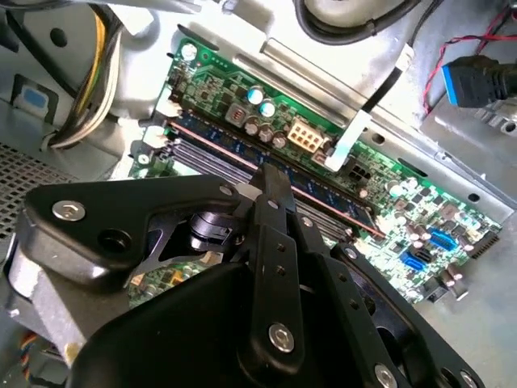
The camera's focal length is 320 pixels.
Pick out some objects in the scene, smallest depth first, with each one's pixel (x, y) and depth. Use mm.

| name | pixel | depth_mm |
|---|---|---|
| red wire | [486, 38] | 139 |
| black connector with blue end | [474, 82] | 143 |
| black cable | [322, 32] | 176 |
| black cable | [19, 30] | 180 |
| green circuit board | [216, 96] | 186 |
| green circuit board | [156, 167] | 208 |
| black connector with blue end | [444, 241] | 223 |
| black connector with blue end | [409, 259] | 230 |
| green circuit board | [142, 288] | 260 |

